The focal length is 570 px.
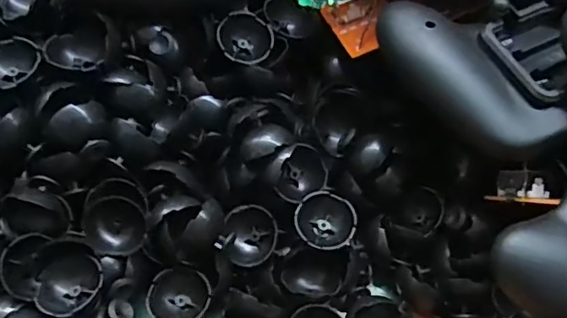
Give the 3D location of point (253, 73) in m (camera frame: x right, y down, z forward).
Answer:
(-0.015, -0.041, 0.280)

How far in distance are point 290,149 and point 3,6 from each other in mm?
148

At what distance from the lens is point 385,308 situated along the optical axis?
10.02 inches

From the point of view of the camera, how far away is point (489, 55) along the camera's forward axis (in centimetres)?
23.4

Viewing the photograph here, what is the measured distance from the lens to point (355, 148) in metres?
0.273

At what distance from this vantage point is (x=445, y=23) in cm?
24.1

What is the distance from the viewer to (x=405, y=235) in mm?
268

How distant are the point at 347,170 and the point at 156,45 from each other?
0.109 m

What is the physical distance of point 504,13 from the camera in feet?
0.793

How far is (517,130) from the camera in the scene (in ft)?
0.722

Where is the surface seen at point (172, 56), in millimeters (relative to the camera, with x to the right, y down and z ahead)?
(-55, -50, 284)

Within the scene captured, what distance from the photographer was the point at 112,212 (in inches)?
9.81

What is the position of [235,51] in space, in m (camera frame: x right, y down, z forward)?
(-0.024, -0.054, 0.288)

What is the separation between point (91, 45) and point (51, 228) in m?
0.085

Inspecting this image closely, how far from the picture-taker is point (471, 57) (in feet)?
0.762
